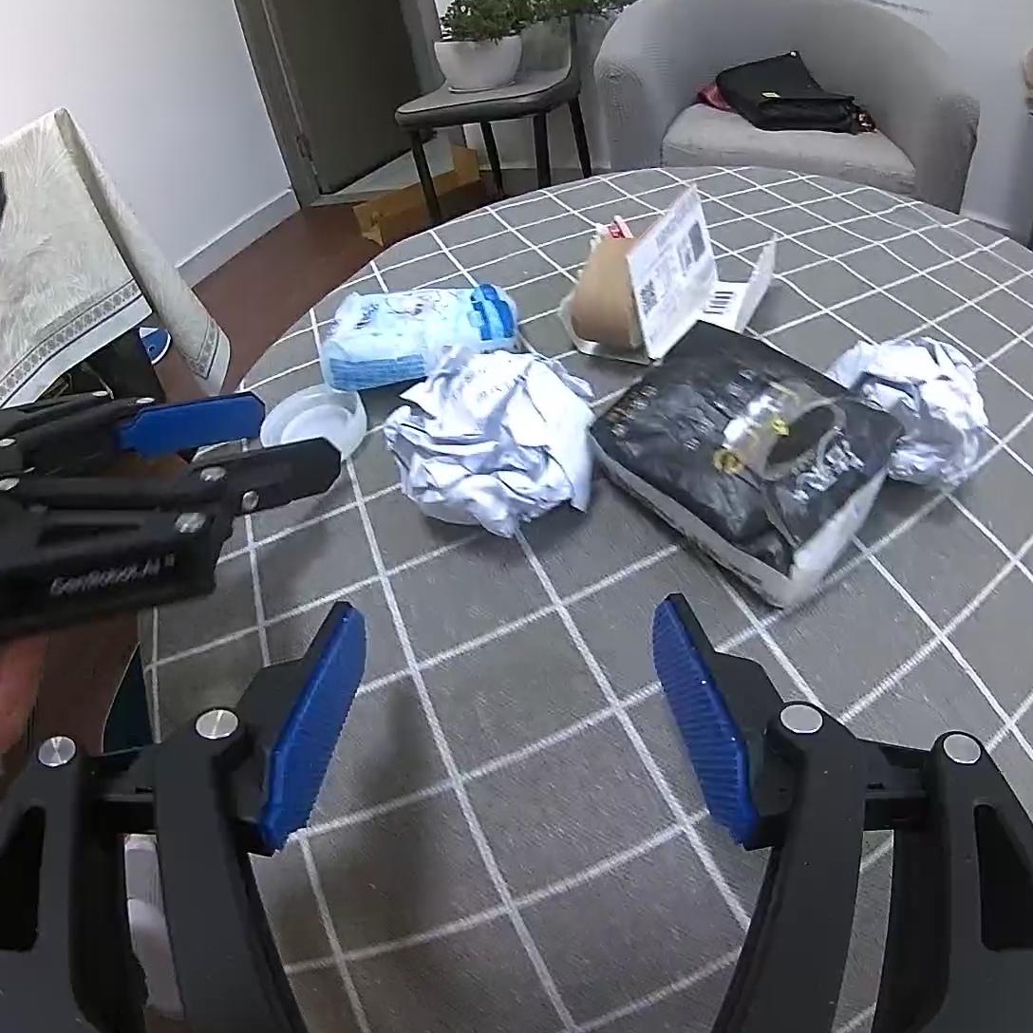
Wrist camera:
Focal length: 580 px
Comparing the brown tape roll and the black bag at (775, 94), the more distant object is the black bag.
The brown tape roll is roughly 0.8in across.
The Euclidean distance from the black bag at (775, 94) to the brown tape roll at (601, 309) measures 44.9in.
